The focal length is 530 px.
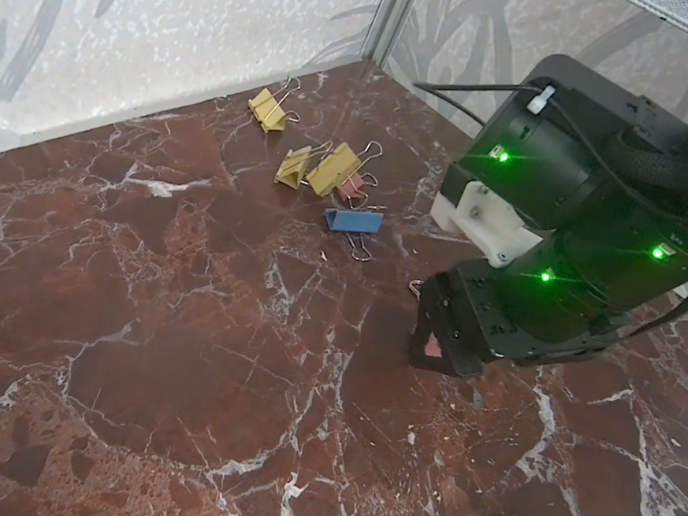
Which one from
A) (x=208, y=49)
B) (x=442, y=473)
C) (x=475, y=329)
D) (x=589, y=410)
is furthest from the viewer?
(x=208, y=49)

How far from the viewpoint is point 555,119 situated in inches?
12.22

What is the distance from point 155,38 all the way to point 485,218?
0.376m

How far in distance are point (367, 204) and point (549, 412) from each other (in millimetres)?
239

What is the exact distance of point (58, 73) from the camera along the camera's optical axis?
0.472 meters

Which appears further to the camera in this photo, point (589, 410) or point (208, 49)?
point (208, 49)

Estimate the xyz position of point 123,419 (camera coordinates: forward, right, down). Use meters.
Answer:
(0.328, -0.146, 0.101)

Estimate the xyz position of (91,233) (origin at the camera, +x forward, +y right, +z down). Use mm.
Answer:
(412, -212, -20)

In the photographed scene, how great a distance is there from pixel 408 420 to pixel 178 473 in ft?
0.596

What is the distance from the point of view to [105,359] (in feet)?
1.144

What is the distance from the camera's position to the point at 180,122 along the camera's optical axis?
1.821 ft

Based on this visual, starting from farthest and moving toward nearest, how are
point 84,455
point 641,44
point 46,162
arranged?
point 641,44, point 46,162, point 84,455

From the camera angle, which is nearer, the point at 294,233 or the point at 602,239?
the point at 602,239

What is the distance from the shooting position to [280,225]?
0.511 m

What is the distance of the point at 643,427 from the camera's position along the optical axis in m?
0.524

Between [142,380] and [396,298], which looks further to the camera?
[396,298]

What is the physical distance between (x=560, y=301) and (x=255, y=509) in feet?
0.721

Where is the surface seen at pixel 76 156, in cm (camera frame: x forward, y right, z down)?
(46.1, -25.4, -9.2)

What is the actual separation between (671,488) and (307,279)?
1.033 feet

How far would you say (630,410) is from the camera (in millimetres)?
532

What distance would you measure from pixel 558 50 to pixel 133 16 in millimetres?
520

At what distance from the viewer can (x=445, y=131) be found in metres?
0.750

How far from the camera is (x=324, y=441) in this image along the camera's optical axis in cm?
38.4
